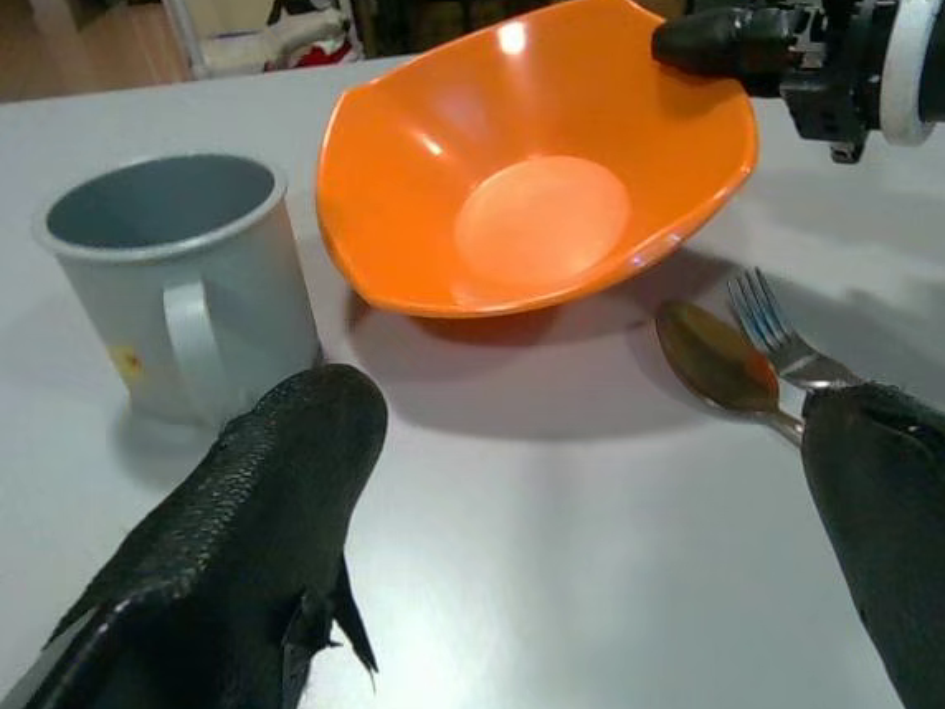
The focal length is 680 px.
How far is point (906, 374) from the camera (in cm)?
28.2
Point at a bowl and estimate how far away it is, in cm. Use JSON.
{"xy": [526, 164], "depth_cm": 37.0}
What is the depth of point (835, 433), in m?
0.090
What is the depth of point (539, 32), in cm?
35.5
